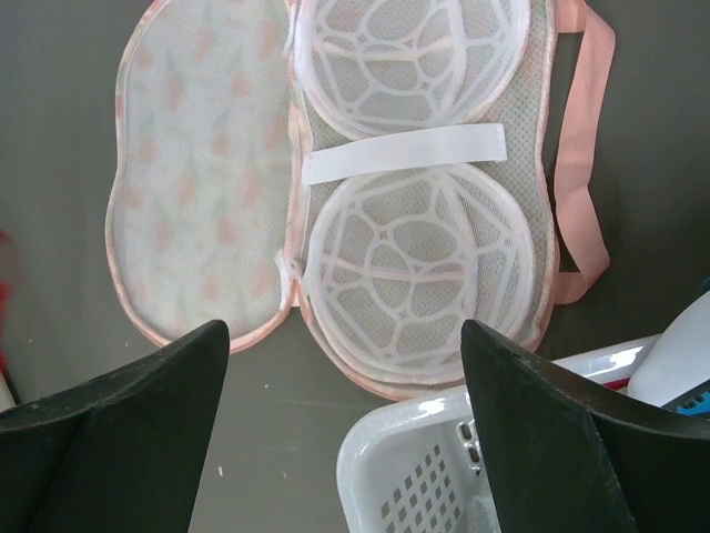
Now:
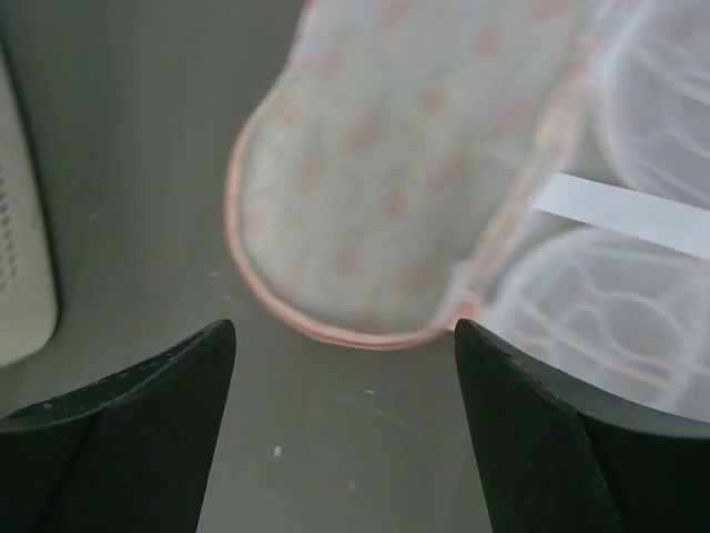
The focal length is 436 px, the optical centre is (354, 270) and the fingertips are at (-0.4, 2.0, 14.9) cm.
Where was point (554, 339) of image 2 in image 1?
[367, 278]
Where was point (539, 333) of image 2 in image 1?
[354, 278]
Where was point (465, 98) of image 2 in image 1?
[241, 131]
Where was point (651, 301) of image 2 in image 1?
[421, 215]
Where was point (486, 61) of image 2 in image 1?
[244, 99]
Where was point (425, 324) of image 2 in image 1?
[277, 309]
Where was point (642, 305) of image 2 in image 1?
[417, 222]
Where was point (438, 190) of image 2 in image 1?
[250, 205]
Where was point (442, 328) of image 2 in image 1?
[287, 307]
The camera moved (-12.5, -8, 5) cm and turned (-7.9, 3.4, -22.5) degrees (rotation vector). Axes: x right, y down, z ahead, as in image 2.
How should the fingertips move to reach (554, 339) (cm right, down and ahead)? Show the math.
Match in image 1: (367, 278)
Lens distortion: small
Corrected for the turn = (367, 278) rotated by (7.9, -3.4, 22.5) degrees = (349, 219)
Parallax in x = 349 - 554 = -205 px
Pixels from centre = 349 - 354 = -5 px
Depth = (focal length * move right - pixels from centre * move ahead) / parallax = (436 * (-12.5) - (-5) * 5) / (-205) = (-5450 - (-25)) / (-205) = -5425 / (-205) = 26.5 cm
Right of the camera = (x - centre x) * depth / focal length = (554 - 354) * 26.5 / 436 = 12.2 cm
Down from the camera = (y - centre y) * depth / focal length = (339 - 270) * 26.5 / 436 = 4.2 cm
From the fingertips = (right, down, depth) - fingertips = (12.2, 4.2, 26.5) - (-0.4, 2.0, 14.9) = (12.6, 2.2, 11.6) cm
Between the fingers? no
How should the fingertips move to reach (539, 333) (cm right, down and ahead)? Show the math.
Match in image 1: (354, 278)
Lens distortion: small
Corrected for the turn = (354, 278) rotated by (7.9, -3.4, 22.5) degrees = (337, 213)
Parallax in x = 337 - 539 = -202 px
Pixels from centre = 337 - 354 = -17 px
Depth = (focal length * move right - pixels from centre * move ahead) / parallax = (436 * (-12.5) - (-17) * 5) / (-202) = (-5450 - (-85)) / (-202) = -5365 / (-202) = 26.6 cm
Right of the camera = (x - centre x) * depth / focal length = (539 - 354) * 26.6 / 436 = 11.3 cm
Down from the camera = (y - centre y) * depth / focal length = (333 - 270) * 26.6 / 436 = 3.8 cm
From the fingertips = (right, down, depth) - fingertips = (11.3, 3.8, 26.6) - (-0.4, 2.0, 14.9) = (11.7, 1.8, 11.7) cm
Between the fingers? no
